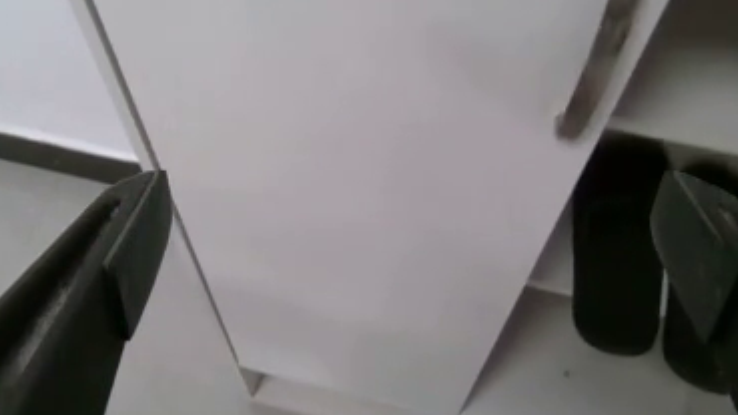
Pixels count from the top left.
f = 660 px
- What's the front-to-back distance from point (x=243, y=49) to the black slippers at (x=614, y=257), relative to the camera in centimetres? Number only.
= 27.0
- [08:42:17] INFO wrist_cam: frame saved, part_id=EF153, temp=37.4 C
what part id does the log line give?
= it's EF153
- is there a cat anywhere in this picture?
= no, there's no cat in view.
- Judging from the image, how far is point (x=131, y=57) from the black slippers at (x=614, y=257) in centimetres? Number only.
= 45.1
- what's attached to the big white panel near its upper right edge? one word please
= handle
- point (x=313, y=341) further than 40 cm from cam
(yes/no)
= yes
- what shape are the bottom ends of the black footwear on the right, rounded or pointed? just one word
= rounded
